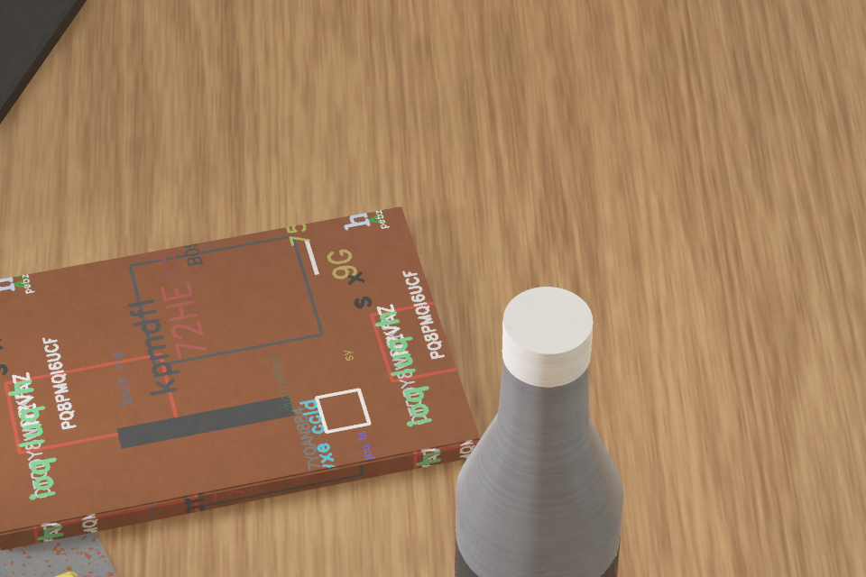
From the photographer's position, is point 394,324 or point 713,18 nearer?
point 394,324

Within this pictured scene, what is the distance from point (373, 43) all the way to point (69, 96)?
0.485 feet

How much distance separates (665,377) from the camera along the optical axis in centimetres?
125.5

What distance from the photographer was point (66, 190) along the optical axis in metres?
1.33

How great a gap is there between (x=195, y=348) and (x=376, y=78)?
0.20 m

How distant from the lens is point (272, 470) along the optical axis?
1205 millimetres

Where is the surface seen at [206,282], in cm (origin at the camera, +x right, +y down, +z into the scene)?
(-10.0, -0.3, 127.6)

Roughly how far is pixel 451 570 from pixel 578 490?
0.615 ft

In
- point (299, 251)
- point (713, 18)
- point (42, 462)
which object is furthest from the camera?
point (713, 18)

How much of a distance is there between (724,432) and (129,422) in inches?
9.94

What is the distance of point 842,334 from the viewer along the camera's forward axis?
50.07 inches

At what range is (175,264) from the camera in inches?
50.51

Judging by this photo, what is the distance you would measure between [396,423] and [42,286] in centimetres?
17.4

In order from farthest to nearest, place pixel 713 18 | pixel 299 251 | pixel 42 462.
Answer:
pixel 713 18
pixel 299 251
pixel 42 462

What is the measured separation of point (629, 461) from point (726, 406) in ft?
0.17

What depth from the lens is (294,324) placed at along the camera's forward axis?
126.0 cm

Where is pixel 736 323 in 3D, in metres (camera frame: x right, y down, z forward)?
(0.133, 0.015, 1.276)

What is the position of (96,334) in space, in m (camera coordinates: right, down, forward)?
(-0.145, 0.020, 1.255)

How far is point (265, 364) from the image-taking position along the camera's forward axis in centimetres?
124.4

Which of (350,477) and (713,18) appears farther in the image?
(713,18)

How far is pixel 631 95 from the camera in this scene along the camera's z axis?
1372mm

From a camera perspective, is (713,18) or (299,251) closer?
(299,251)

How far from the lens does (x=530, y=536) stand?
101.4cm
